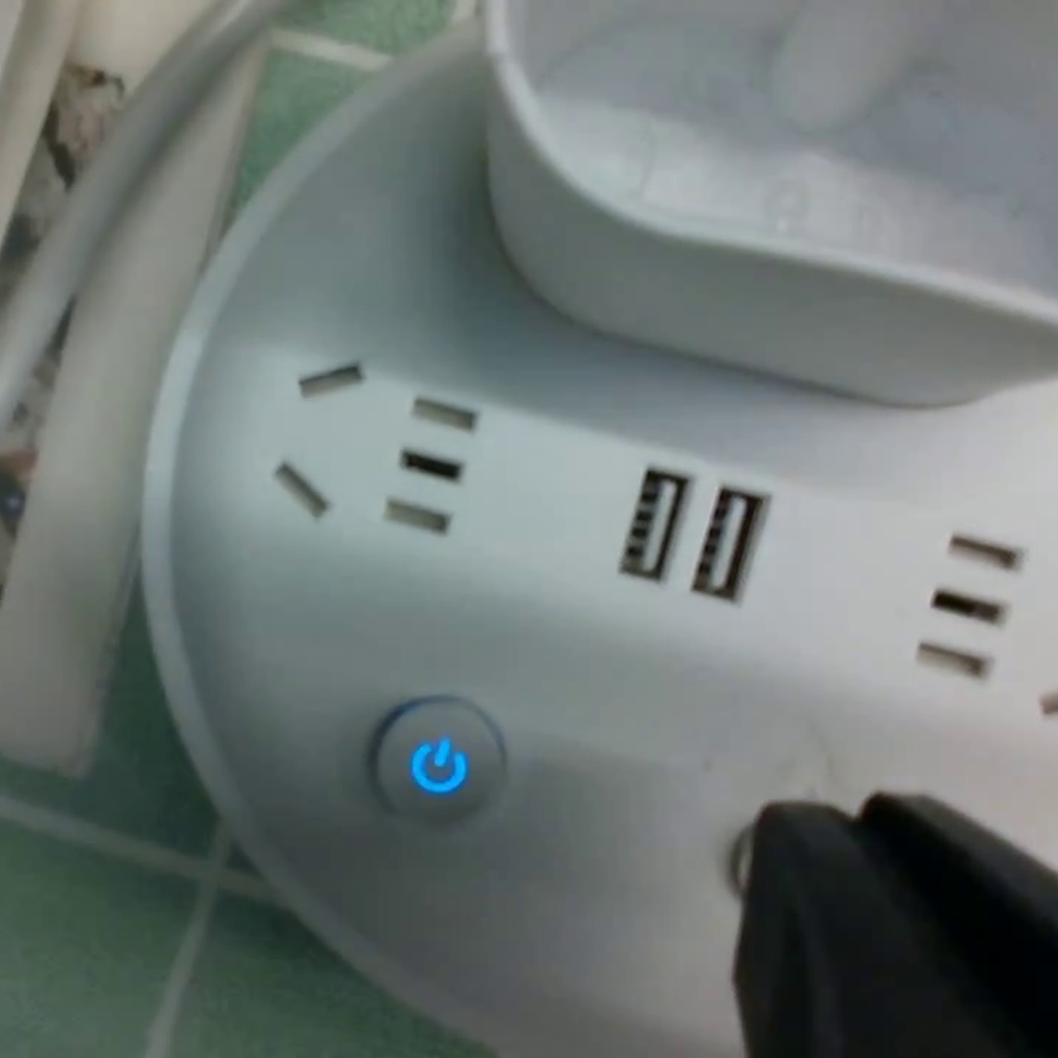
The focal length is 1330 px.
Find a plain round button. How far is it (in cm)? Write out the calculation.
Location: (438, 747)
Edge pixels: (375, 761), (504, 761)
Apparent size = 504 - 375 = 129 px
True size ≈ 1.5 cm
Distance = focal length * true size / apparent size = 1330 * 1.5 / 129 = 15.5 cm
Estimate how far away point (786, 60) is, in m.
0.156
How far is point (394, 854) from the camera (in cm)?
16.2
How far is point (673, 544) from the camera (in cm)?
15.6
